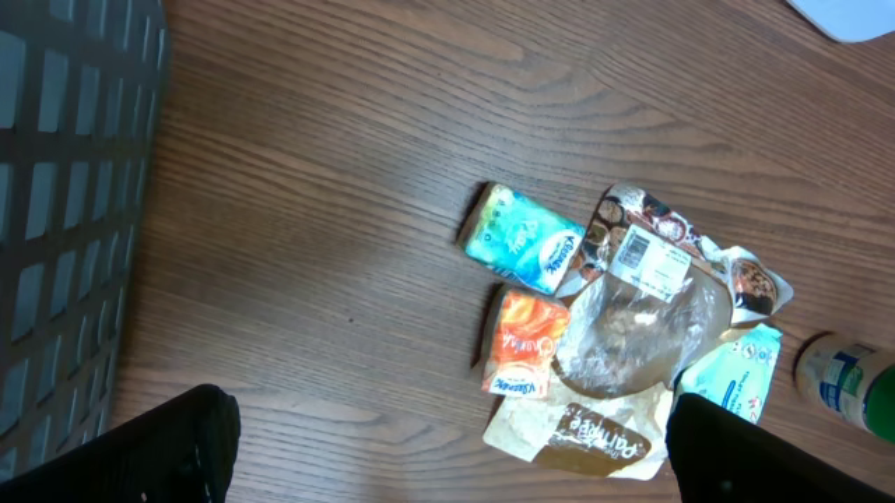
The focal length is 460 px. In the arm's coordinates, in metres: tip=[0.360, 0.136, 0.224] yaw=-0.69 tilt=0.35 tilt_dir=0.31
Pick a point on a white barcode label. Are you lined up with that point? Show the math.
White barcode label: pixel (650, 263)
Spot straight below the gripper: (384, 246)
Error right in the picture ≈ 0.187 m
Error up in the picture ≈ -0.010 m
Picture right, in the arm's axes = (cos(yaw), sin(yaw)) = (cos(-0.69), sin(-0.69)) = (0.771, -0.637)
Picture up, in the arm's axes = (-sin(yaw), cos(yaw)) = (0.637, 0.771)
Move = error right × picture right + error up × picture up = 0.187 × (0.771, -0.637) + (-0.010) × (0.637, 0.771) = (0.138, -0.127) m
Goal = tip + move = (0.360, 0.136) + (0.138, -0.127) = (0.498, 0.009) m
Length of the move = √(0.138² + (-0.127)²) = 0.188 m
Lined up (within 0.02 m)? 0.188 ≥ 0.02, so no
